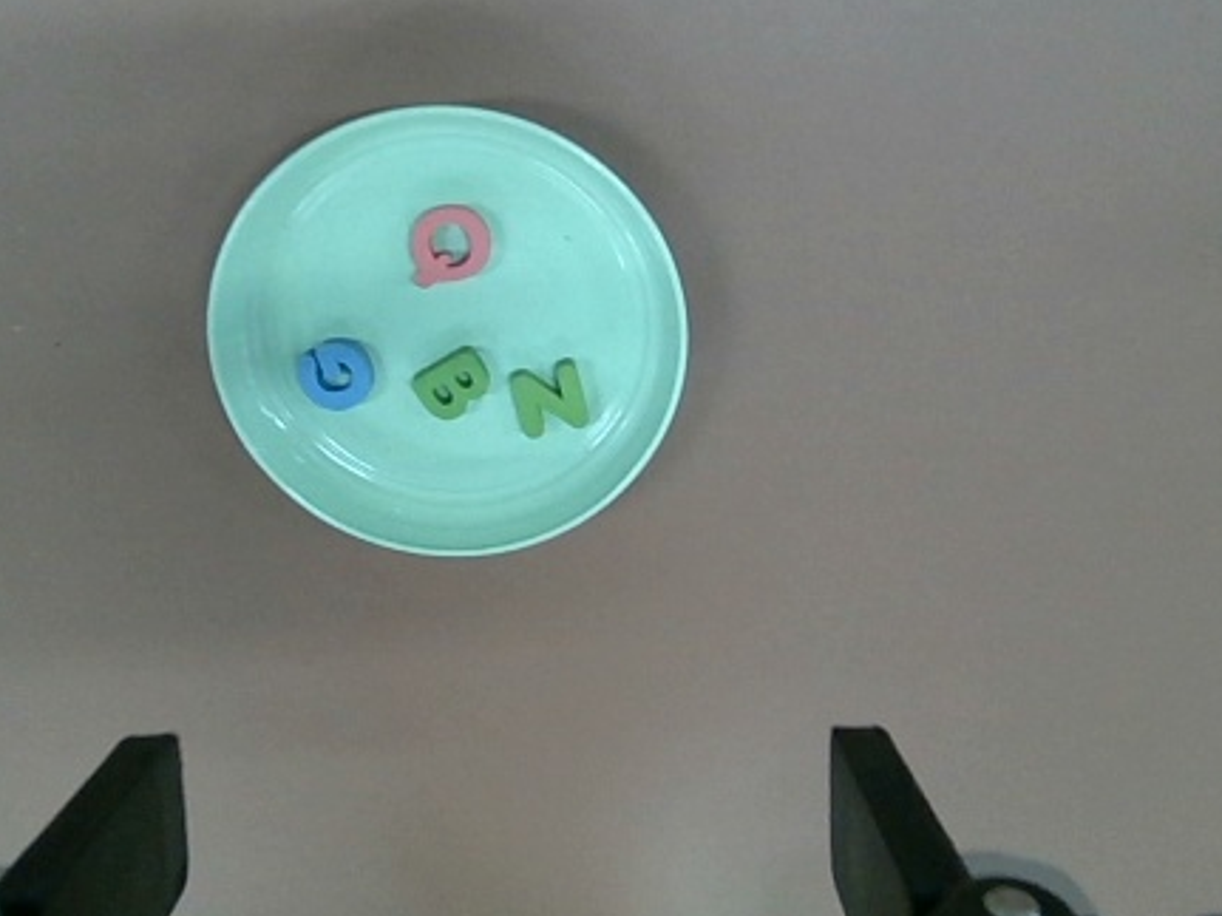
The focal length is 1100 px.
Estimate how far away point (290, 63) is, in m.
0.438
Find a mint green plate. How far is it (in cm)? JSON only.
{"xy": [423, 472], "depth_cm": 49.7}
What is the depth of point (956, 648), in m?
0.540
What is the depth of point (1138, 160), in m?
0.454
